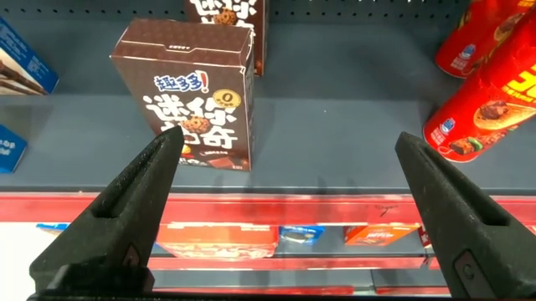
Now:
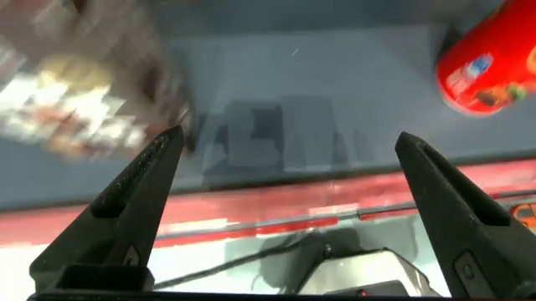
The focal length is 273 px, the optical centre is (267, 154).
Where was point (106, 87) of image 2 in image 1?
[235, 106]
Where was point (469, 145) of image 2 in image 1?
hidden
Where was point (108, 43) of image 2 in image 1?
[247, 84]
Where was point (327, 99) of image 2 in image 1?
[345, 142]
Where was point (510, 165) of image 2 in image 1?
hidden
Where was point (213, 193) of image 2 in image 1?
[263, 195]
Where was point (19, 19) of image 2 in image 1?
[223, 71]
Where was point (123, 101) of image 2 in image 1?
[237, 116]
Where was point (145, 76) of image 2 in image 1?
[250, 105]
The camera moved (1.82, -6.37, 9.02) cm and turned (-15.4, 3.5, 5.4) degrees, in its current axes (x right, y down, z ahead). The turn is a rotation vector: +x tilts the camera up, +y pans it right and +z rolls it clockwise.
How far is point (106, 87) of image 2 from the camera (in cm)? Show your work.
Same point in image 1: (235, 106)
Lens distortion: small
With the camera's turn undone = (235, 106) rotated by (15.4, -3.5, -5.4) degrees = (206, 28)
Disparity in x = 206 − 106 = 100 px
Pixels from centre = 206 − 267 = -61 px
Depth = (focal length × move right − pixels from centre × move ahead) ÷ disparity = (273 × 1.82 − (-61) × 9.02) ÷ 100 = (496.86 − (-550.22)) ÷ 100 = 1047.08 ÷ 100 = 10.5 cm
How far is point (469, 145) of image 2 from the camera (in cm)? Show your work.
Same point in image 1: hidden, so can't triangulate
Depth ≈ 22.5 cm
